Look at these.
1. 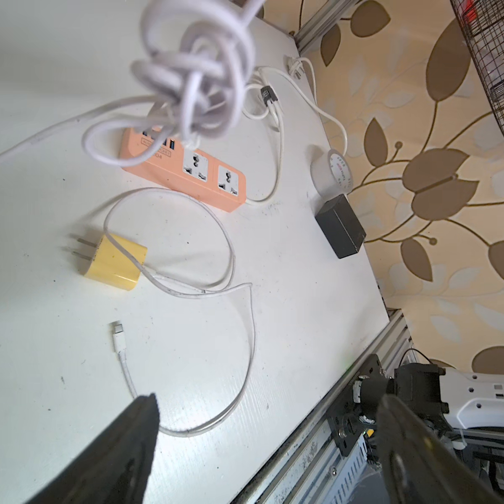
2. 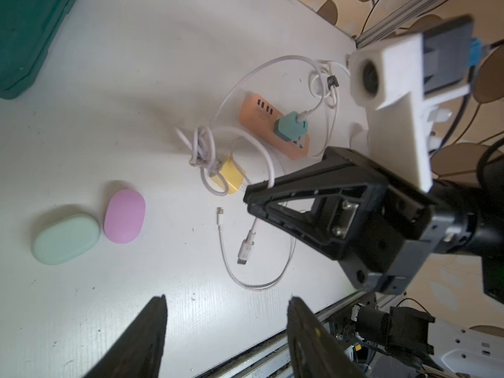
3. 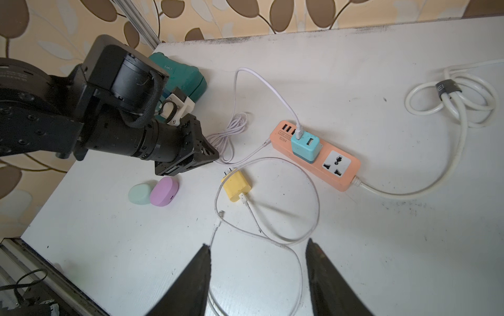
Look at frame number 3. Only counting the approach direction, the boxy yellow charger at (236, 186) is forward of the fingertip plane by 20.4 cm.
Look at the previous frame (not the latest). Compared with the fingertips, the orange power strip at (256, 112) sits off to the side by 5.1 cm to the right.
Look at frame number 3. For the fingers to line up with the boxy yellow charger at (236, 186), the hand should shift 3.8 cm to the left.
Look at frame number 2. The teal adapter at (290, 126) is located 32.5 cm from the end effector's fingertips.
